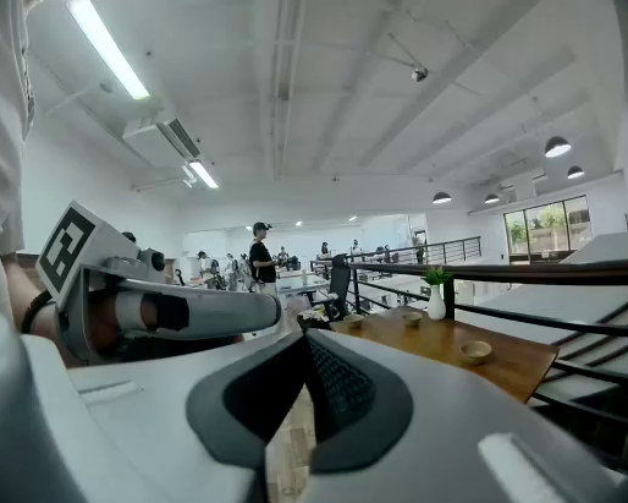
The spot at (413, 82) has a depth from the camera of 223 cm.
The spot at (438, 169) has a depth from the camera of 525 cm.
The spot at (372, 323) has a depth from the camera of 111 cm.
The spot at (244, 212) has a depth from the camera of 509 cm.
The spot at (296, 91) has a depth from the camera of 233 cm.
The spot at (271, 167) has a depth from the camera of 430 cm.
